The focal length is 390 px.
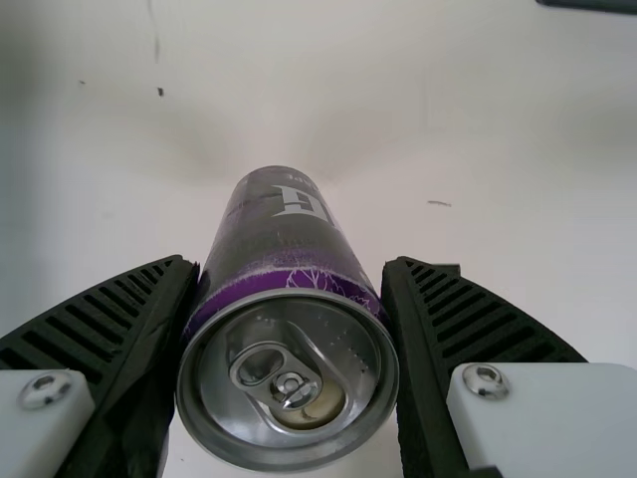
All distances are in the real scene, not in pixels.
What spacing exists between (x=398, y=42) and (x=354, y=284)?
323 mm

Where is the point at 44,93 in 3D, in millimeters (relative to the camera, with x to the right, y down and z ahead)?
(-212, -108, 297)

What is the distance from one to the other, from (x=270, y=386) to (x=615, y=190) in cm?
44.3

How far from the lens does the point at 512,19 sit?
37.4cm

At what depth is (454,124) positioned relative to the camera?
361mm

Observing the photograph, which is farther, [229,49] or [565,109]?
[565,109]

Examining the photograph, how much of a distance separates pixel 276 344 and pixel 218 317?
1.5 centimetres

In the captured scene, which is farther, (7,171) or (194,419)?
(7,171)

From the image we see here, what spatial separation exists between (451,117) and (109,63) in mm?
296

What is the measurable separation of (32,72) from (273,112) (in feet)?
0.610

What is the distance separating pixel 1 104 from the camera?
0.292 metres

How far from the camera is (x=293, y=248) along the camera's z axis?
0.344 feet

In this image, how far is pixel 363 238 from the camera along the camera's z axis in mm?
343

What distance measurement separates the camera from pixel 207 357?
0.095 meters

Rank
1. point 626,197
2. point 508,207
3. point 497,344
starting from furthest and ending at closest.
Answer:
point 626,197 → point 508,207 → point 497,344

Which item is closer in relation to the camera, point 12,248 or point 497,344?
point 497,344

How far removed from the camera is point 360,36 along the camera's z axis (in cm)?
34.5

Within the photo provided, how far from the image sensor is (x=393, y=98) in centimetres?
35.0

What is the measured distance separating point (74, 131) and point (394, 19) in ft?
0.950

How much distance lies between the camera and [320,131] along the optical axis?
0.337 meters

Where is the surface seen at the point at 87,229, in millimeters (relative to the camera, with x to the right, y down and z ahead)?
(-181, -3, 301)

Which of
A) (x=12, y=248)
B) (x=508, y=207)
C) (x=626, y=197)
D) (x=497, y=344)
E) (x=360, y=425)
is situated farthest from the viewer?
(x=626, y=197)

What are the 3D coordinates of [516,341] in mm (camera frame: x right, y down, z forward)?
(42, 23, 82)
